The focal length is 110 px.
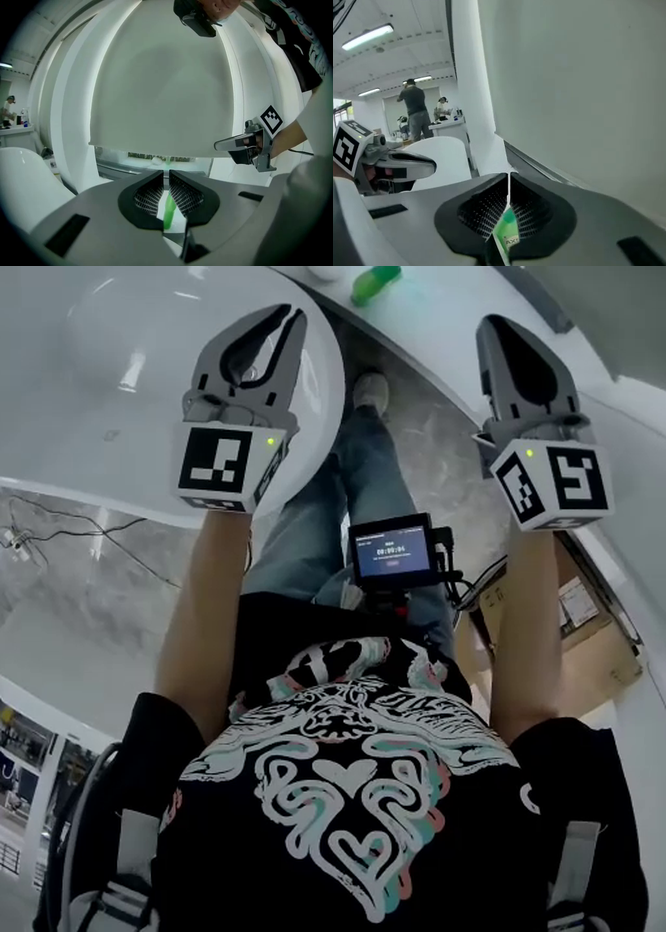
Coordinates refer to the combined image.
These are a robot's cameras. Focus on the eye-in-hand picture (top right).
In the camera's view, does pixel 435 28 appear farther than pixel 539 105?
Yes

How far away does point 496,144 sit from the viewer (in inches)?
31.29

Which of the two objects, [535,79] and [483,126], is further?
[483,126]

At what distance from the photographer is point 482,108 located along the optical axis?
707 millimetres

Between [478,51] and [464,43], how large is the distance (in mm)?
103

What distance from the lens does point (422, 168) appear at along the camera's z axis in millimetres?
181

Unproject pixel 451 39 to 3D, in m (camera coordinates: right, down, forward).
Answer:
(-1.428, -2.588, 2.468)

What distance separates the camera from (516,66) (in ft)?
1.134

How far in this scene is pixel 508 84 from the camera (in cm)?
43.5

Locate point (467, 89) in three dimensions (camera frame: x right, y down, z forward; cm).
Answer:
(-20.3, -26.5, 66.3)

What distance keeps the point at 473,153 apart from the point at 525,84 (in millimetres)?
607

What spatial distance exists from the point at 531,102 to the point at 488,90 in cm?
42.3

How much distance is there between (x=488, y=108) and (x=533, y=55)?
48.9 cm

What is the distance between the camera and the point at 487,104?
0.709m

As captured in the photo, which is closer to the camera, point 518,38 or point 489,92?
point 518,38

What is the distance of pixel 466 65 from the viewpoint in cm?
61.5

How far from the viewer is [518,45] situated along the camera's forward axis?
29.8cm
